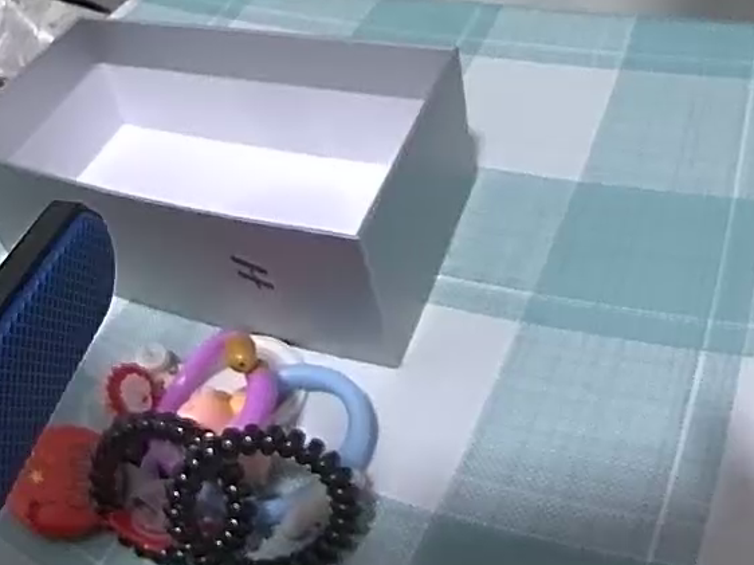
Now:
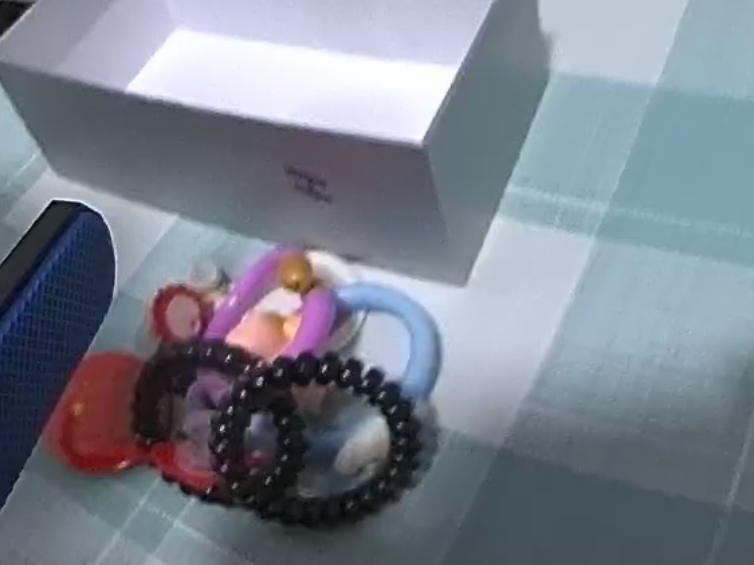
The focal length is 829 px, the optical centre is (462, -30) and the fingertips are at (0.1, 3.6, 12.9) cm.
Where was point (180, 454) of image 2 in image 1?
[136, 519]
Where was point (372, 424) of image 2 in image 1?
[313, 492]
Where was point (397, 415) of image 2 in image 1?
[337, 483]
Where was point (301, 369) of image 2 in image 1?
[247, 440]
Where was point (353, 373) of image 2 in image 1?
[295, 444]
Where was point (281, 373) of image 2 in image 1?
[229, 444]
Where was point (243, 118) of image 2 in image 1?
[187, 210]
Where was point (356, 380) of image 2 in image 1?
[298, 450]
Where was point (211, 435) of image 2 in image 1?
[165, 501]
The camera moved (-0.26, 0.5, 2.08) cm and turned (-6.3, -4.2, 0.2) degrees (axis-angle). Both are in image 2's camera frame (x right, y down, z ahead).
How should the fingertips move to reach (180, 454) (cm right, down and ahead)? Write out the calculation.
In image 1: (136, 519)
Lens distortion: too large to triangulate
Depth by eye ≈ 18.3 cm
Right of the camera ≈ -7.5 cm
Down from the camera ≈ 12.8 cm
From the fingertips = (right, down, depth) - fingertips = (-7.5, 12.8, 18.3) - (0.1, 3.6, 12.9) = (-7.6, 9.2, 5.4) cm
If I closed now, would that point be between the fingertips? no
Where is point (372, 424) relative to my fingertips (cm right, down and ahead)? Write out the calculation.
In image 1: (313, 492)
Lens distortion: too large to triangulate
Depth by eye ≈ 19.2 cm
Right of the camera ≈ -2.3 cm
Down from the camera ≈ 11.8 cm
From the fingertips = (right, down, depth) - fingertips = (-2.3, 11.8, 19.2) - (0.1, 3.6, 12.9) = (-2.4, 8.2, 6.3) cm
If I closed now, would that point be between the fingertips? no
